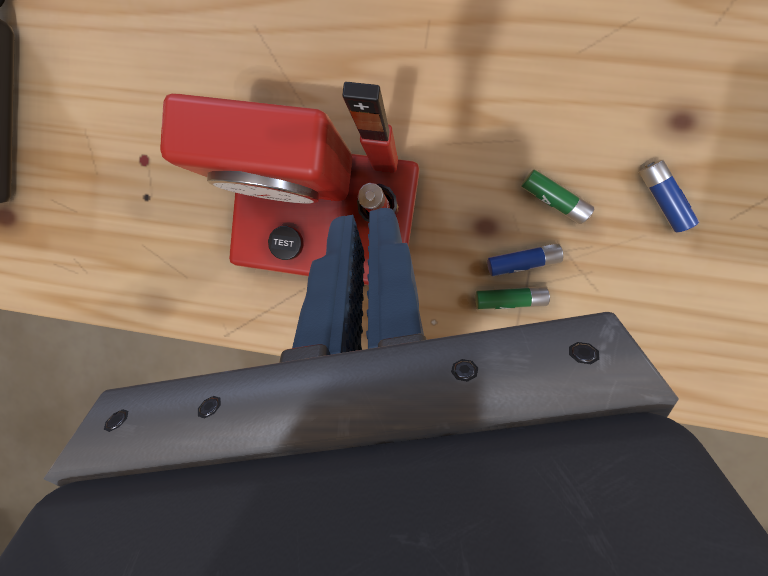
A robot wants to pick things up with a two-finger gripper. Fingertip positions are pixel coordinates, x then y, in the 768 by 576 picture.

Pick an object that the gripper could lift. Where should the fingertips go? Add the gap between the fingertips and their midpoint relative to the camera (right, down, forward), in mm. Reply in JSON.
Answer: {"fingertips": [[474, 264], [570, 253]], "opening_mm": 68, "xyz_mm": [100, -21, 249]}

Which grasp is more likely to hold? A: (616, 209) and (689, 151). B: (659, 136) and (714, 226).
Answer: A

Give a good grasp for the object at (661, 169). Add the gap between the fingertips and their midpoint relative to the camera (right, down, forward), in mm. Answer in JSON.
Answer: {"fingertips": [[638, 211], [687, 182]], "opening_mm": 35, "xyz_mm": [191, -62, 237]}

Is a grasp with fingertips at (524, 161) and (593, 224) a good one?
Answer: Yes

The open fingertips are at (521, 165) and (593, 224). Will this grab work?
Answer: Yes

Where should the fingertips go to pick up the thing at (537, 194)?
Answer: [[538, 220], [569, 176]]

